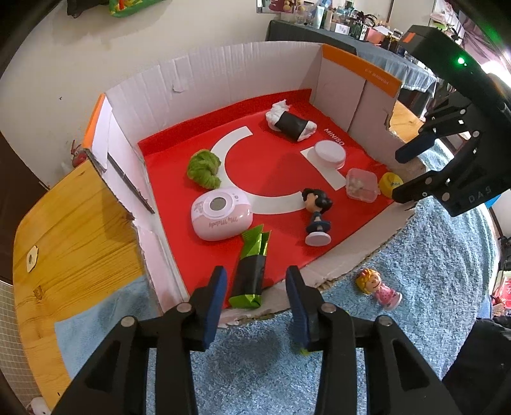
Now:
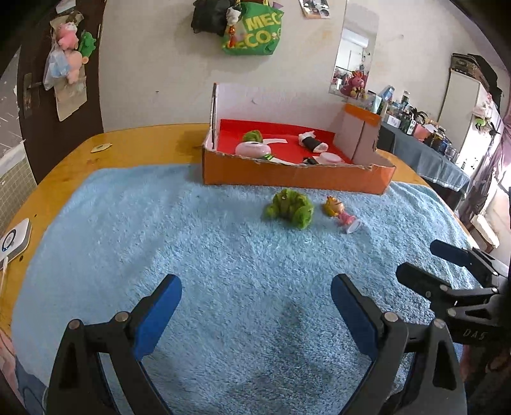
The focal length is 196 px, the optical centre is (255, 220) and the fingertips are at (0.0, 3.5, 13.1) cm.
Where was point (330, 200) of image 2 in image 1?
[366, 280]
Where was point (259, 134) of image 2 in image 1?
[212, 160]
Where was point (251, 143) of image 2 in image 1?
[213, 198]
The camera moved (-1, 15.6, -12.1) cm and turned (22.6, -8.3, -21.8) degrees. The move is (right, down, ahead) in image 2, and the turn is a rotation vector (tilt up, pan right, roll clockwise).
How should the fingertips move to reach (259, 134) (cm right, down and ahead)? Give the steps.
Match in image 1: (212, 160)
Lens distortion: small
Without the rotation = (212, 160) rotated by (-22.6, 8.3, 21.8) degrees = (252, 232)
Disparity in y = 232 - 134 = 98 px
Pixels from centre = 232 - 220 = 12 px
Depth = (focal length * move down - pixels from centre * move ahead) / disparity = (196 * 15.6 - 12 * (-12.1)) / 98 = (3057.6 - (-145.2)) / 98 = 3202.8 / 98 = 32.7 cm
Right of the camera ~ 0.7 cm
Down from the camera ~ -15.4 cm
From the fingertips = (right, down, depth) - fingertips = (0.7, -15.4, 32.7) - (0.0, 3.5, 13.1) = (0.7, -18.9, 19.6) cm
Is that point where the fingertips would close? no
